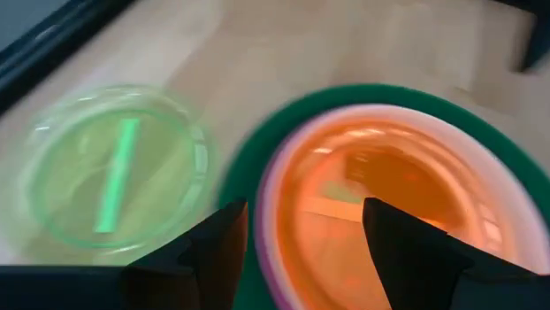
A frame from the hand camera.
Input: Guess how far the lime plate near 112,174 is from the lens. In millimetres, please. Format: JSON
Output: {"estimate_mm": 230}
Input: Compare the spot at pixel 293,77 with the spot at pixel 288,196: which one is closer to the camera? Format: JSON
Output: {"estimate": "spot at pixel 288,196"}
Input: Which is at a greater distance from the camera, the spot at pixel 211,11 or the spot at pixel 272,95? Format: JSON
Output: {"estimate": "spot at pixel 211,11"}
Input: Give the depth of the spot at pixel 187,104 relative to the camera. In millimetres, please. Format: JSON
Output: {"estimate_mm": 268}
Input: depth of the spot at pixel 519,15
In millimetres, please. Format: JSON
Output: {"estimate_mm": 369}
Input: How far does the camera sit from the spot at pixel 232,138 (millimetres)? Format: JSON
Output: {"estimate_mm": 254}
Input: Estimate how far the lime plate near 112,174 lies from the spot at pixel 519,15 in the physical scene. In millimetres, please. Format: JSON
Output: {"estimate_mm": 511}
Input: What is the direct line distance between the spot at pixel 293,77 and the spot at pixel 211,11 (millimetres)? Format: JSON
Output: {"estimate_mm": 133}
